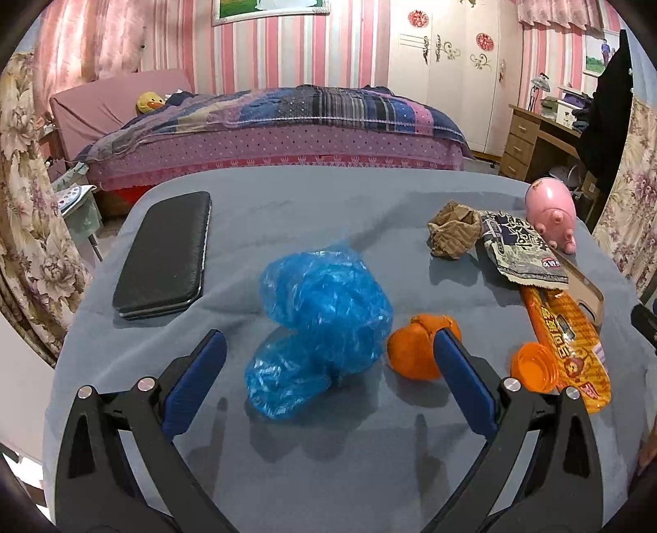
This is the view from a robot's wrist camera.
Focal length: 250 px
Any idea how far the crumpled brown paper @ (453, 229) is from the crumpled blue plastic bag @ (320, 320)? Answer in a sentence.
The distance separating the crumpled brown paper @ (453, 229) and the crumpled blue plastic bag @ (320, 320) is roughly 14.4 cm.
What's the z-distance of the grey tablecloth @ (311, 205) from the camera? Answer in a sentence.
The z-distance from the camera to the grey tablecloth @ (311, 205) is 25.0 cm.
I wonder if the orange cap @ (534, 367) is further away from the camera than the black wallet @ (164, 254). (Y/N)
N
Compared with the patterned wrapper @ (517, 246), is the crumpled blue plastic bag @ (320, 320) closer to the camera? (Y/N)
Y
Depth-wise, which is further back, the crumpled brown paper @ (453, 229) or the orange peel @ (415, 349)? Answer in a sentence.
Out of the crumpled brown paper @ (453, 229) and the orange peel @ (415, 349), the one further from the camera is the crumpled brown paper.
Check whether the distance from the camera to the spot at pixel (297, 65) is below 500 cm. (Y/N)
Y
